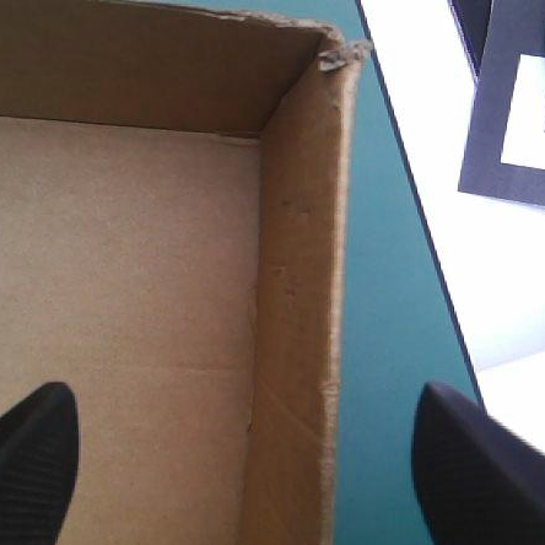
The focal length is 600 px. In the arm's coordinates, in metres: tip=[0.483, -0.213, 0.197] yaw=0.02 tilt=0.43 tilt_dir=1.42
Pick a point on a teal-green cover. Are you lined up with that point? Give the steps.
Teal-green cover: at (400, 340)
Where the gripper would land: (215, 365)
Gap right in the picture ≈ 0.075 m
Gap up in the picture ≈ 0.010 m
Picture right, in the arm's axes = (cos(yaw), sin(yaw)) = (cos(0.02), sin(0.02)) = (1.000, 0.020)
Picture up, in the arm's axes = (-sin(yaw), cos(yaw)) = (-0.020, 1.000)
Move = gap right * picture right + gap up * picture up = 0.075 * (1.000, 0.020) + 0.010 * (-0.020, 1.000) = (0.075, 0.011) m
Goal = tip + move = (0.483, -0.213) + (0.075, 0.011) = (0.558, -0.202) m
Length of the move = sqrt(0.075^2 + 0.011^2) = 0.076 m
Lined up (within 0.02 m)? 0.076 >= 0.02, so no
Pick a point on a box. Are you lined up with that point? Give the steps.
Box: at (97, 189)
Where the gripper would land: (215, 365)
Gap right in the picture ≈ -0.049 m
Gap up in the picture ≈ 0.068 m
Picture right, in the arm's axes = (cos(yaw), sin(yaw)) = (cos(0.02), sin(0.02)) = (1.000, 0.020)
Picture up, in the arm's axes = (-sin(yaw), cos(yaw)) = (-0.020, 1.000)
Move = gap right * picture right + gap up * picture up = -0.049 * (1.000, 0.020) + 0.068 * (-0.020, 1.000) = (-0.050, 0.067) m
Goal = tip + move = (0.483, -0.213) + (-0.050, 0.067) = (0.433, -0.146) m
Length of the move = sqrt((-0.050)^2 + 0.067^2) = 0.084 m
Lined up (within 0.02 m)? 0.084 >= 0.02, so no
